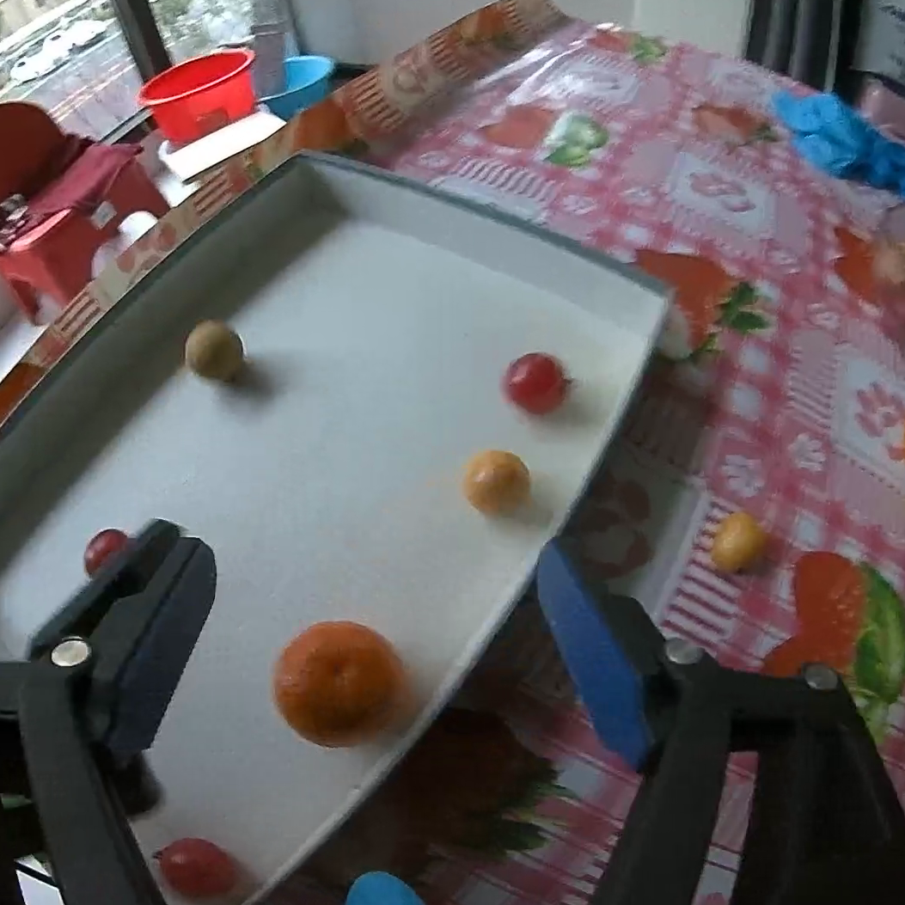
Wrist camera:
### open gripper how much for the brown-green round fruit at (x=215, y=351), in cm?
Close to 2.4 cm.

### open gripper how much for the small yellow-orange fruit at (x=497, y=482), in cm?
Close to 2.1 cm.

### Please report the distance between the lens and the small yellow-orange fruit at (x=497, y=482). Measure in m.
Its depth is about 0.148 m.

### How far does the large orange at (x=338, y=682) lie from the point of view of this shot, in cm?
Maybe 11.6 cm.

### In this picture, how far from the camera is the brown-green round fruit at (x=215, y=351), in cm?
Estimated at 19.1 cm.

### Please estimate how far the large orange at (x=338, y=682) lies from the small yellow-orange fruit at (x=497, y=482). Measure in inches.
approx 2.8 in

